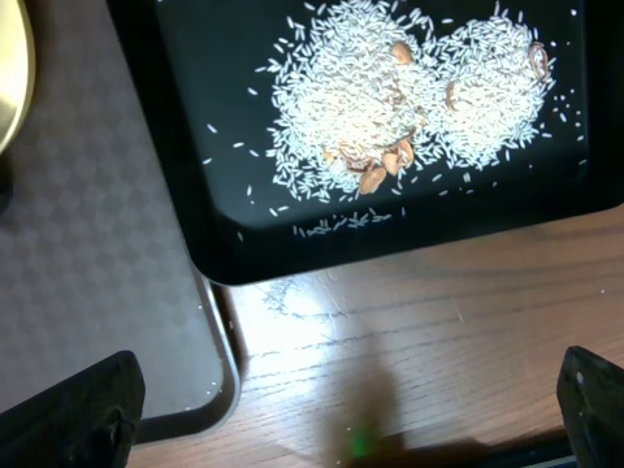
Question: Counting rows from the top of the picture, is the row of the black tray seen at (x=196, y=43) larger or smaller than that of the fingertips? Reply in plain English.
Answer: The row number is smaller for the black tray seen at (x=196, y=43).

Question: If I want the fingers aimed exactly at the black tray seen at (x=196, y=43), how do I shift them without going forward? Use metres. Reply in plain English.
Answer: 0.087 m left and 0.069 m up, then it's aligned.

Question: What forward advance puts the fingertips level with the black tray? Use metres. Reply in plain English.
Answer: 0.199 m or so.

